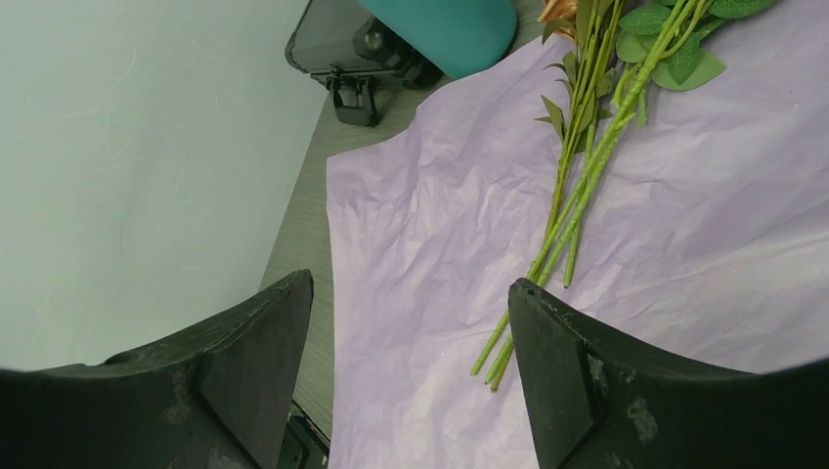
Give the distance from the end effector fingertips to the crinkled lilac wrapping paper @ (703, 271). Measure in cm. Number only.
19.1
